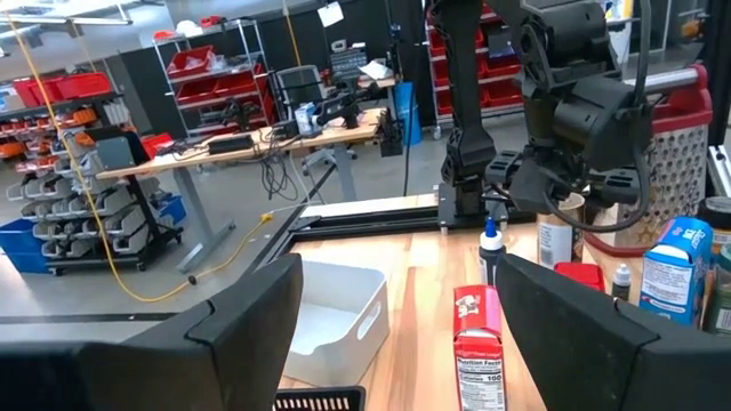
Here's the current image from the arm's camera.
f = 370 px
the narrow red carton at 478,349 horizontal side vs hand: right
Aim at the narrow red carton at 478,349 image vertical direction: down
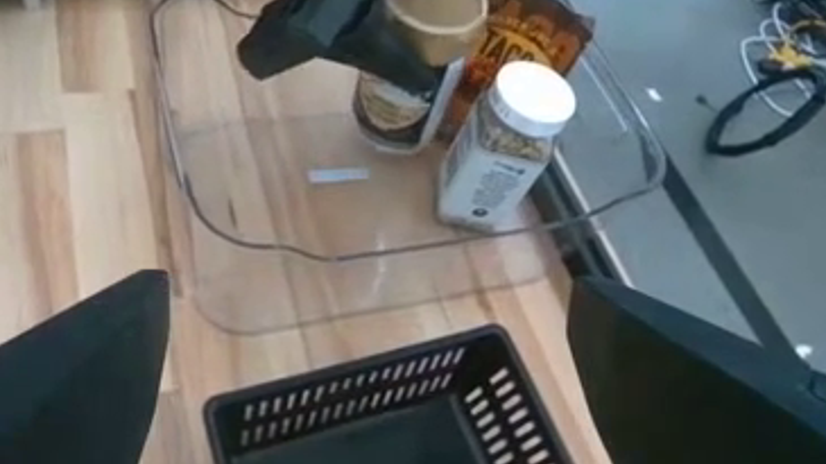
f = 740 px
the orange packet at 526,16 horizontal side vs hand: right
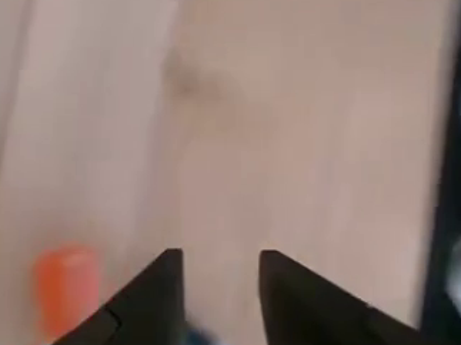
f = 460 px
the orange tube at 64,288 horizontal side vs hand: left
